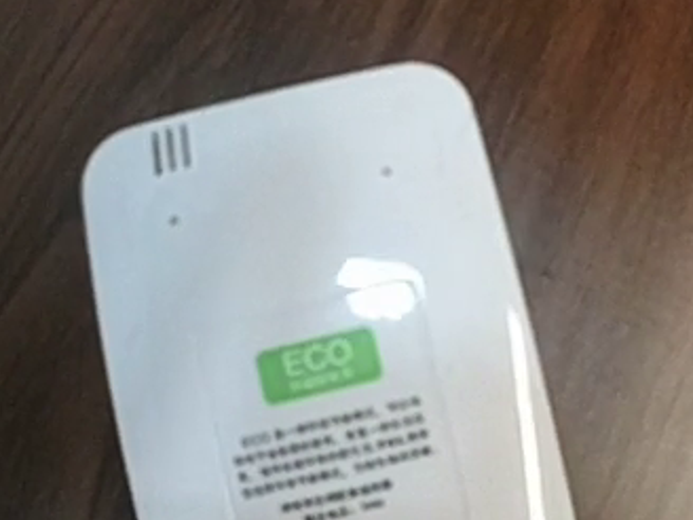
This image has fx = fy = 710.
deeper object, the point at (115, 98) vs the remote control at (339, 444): The point at (115, 98).
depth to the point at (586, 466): 9.8cm.
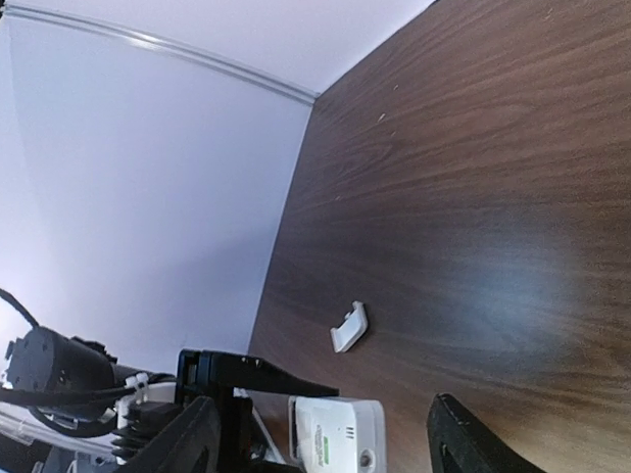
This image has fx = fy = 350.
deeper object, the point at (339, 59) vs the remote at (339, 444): The point at (339, 59).
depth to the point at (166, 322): 72.8cm.
